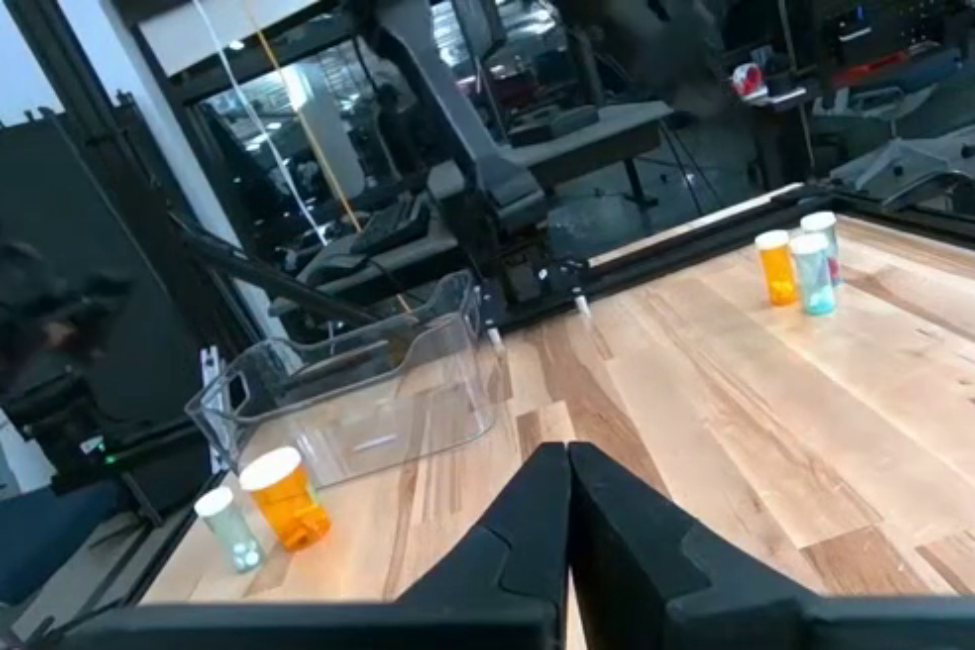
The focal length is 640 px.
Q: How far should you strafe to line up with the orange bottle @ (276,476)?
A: left: 17.8 cm
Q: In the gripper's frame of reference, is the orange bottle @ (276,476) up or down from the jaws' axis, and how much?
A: down: 18.3 cm
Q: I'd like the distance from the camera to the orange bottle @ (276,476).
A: 45.1 cm
